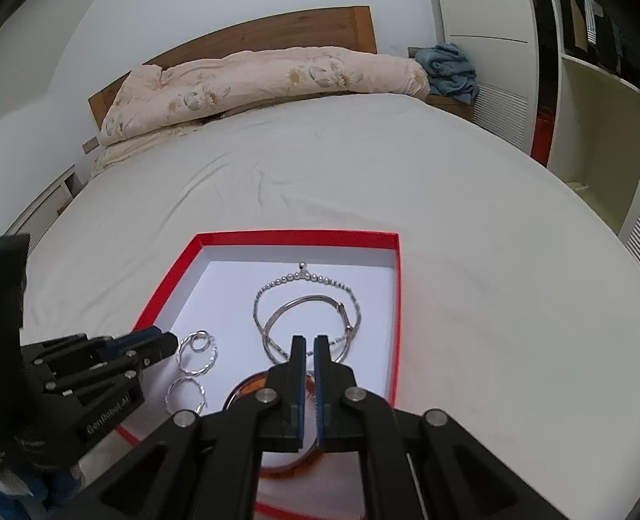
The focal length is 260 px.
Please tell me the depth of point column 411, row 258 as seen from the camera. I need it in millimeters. About 240 mm
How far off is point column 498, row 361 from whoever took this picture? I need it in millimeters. About 152 mm
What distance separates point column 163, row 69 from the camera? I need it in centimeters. About 103.2 cm
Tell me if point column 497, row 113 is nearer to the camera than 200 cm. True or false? True
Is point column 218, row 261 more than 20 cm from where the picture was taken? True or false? True
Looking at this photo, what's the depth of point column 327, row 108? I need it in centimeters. About 79.2 cm
